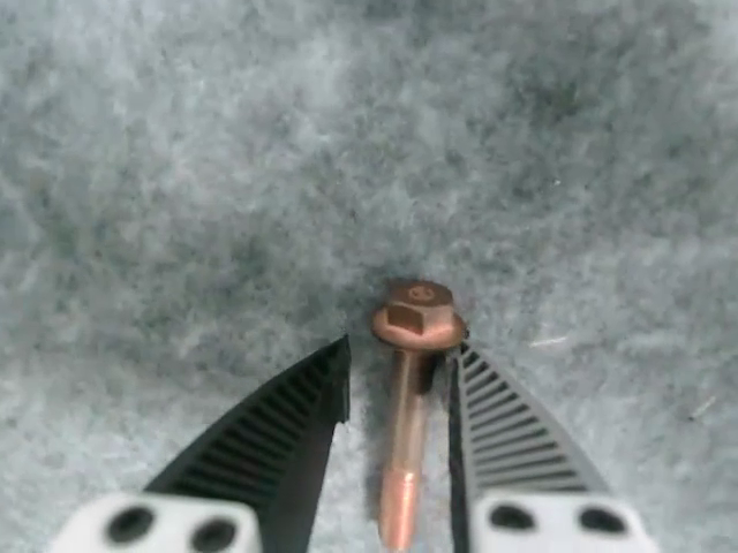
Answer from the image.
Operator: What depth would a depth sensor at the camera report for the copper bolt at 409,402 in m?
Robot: The z-distance from the camera to the copper bolt at 409,402 is 0.116 m.
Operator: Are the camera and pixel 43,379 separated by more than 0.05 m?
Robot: yes
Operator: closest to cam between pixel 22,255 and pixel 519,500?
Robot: Of pixel 22,255 and pixel 519,500, nearest the camera position is pixel 519,500.
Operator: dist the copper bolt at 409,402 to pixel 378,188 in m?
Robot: The copper bolt at 409,402 and pixel 378,188 are 0.048 m apart.
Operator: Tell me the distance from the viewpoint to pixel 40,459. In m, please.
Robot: The camera sees pixel 40,459 at a depth of 0.138 m.
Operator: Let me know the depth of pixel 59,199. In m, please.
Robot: The distance from the camera to pixel 59,199 is 0.113 m.
